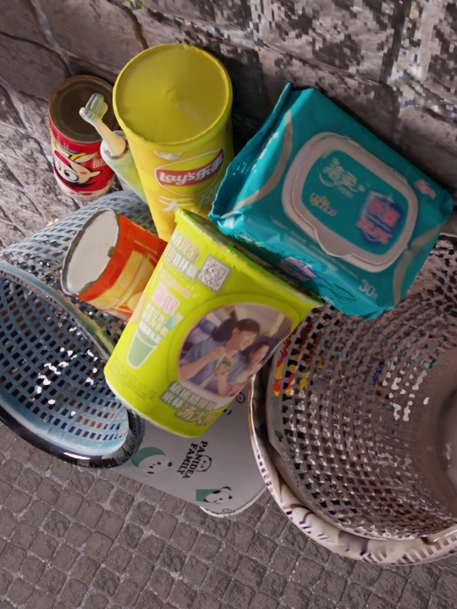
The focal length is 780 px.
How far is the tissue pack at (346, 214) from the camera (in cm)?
46.5
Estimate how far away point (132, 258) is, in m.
0.570
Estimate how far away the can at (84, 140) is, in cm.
61.8
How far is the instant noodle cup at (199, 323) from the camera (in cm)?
51.1
